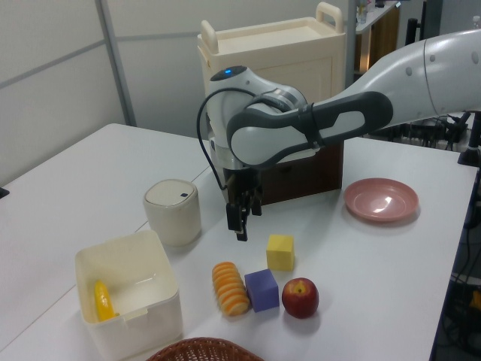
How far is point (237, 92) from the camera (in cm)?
77.7
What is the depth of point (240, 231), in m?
0.89
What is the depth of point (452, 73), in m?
0.59
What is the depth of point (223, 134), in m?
0.82
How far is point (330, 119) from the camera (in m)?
0.65
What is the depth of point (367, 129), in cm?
64.2
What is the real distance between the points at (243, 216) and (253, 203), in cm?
9.2
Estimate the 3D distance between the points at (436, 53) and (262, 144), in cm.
26.6
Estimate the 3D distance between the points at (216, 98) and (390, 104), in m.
0.30
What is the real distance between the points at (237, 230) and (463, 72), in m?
0.48
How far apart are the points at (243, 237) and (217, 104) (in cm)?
28.3
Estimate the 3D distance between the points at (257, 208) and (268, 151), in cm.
32.2
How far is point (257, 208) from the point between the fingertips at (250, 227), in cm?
4.7
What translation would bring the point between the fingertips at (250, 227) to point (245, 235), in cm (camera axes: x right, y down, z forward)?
-1.2, 1.2, -5.1
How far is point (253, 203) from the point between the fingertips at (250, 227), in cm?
5.4
